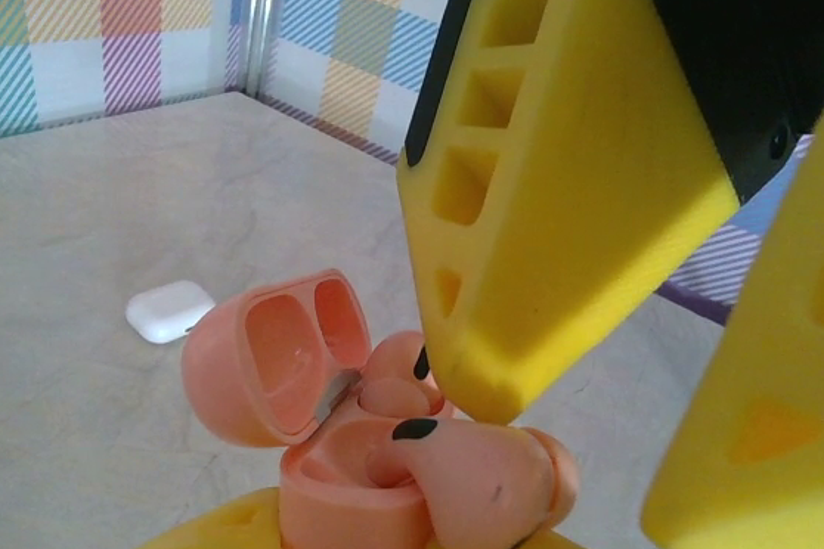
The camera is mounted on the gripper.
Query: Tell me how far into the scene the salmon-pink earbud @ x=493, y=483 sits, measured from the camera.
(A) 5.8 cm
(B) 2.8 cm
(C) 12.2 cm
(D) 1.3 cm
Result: A
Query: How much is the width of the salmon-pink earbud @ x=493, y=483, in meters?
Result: 0.019 m.
